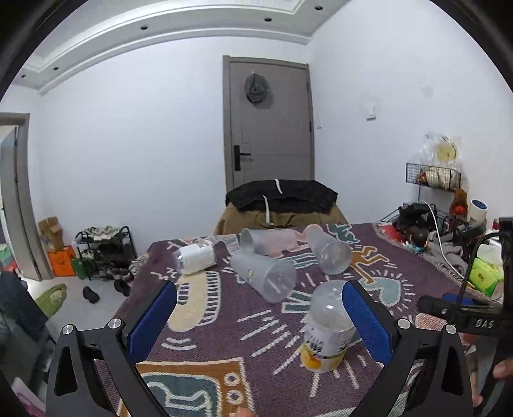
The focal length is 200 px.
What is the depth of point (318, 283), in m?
0.418
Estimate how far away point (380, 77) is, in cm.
80.3
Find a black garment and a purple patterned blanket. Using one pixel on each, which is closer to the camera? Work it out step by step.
Black garment: pixel (303, 197), depth ≈ 84.1 cm
Purple patterned blanket: pixel (227, 349), depth ≈ 25.7 cm
Compare the depths: 25.7 < 84.1
Closer: purple patterned blanket
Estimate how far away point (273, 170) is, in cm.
185.2
